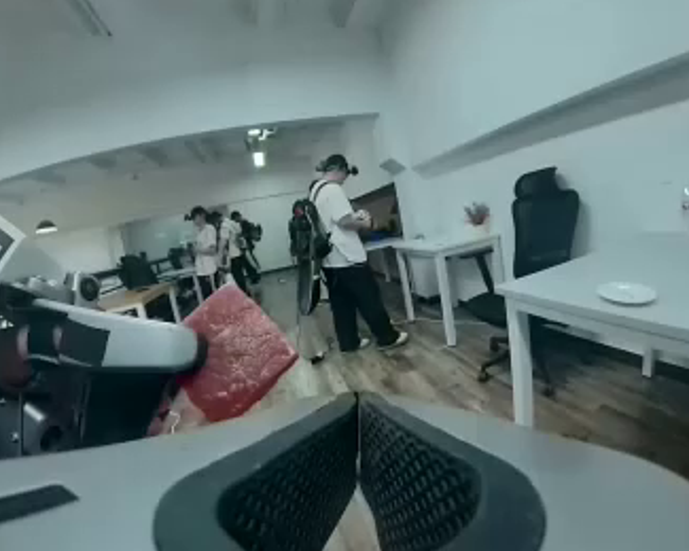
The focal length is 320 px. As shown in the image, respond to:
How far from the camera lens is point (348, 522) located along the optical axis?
106.8cm

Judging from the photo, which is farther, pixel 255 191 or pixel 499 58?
pixel 255 191

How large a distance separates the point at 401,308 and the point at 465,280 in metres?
0.78

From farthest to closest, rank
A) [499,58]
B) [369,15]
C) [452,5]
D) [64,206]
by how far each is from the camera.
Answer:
[64,206]
[369,15]
[452,5]
[499,58]

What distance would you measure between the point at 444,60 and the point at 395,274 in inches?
105.55

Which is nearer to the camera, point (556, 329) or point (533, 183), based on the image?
point (533, 183)

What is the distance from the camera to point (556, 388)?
145.0 centimetres

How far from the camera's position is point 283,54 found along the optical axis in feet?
8.61

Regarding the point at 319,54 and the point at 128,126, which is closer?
the point at 128,126

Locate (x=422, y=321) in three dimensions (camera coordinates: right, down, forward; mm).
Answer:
(701, 417, 2829)

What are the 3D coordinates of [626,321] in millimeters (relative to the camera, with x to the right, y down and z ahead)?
(594, 111, 542)

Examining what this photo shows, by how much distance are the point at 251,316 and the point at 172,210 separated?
5.79 m

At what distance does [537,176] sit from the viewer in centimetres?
164.3

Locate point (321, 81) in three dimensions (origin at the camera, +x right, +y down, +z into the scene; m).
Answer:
(-0.243, -1.852, 2.745)

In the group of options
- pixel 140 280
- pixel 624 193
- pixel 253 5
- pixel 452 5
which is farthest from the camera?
pixel 140 280

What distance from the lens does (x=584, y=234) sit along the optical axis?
1.53m

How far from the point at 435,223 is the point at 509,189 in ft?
3.74

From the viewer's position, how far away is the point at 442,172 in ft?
9.09

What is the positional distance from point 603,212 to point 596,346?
81.4 cm

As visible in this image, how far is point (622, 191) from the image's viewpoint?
122.8cm

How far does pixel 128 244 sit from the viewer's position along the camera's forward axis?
5.17 metres

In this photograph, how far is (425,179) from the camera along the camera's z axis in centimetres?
306.6

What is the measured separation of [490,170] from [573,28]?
1166mm
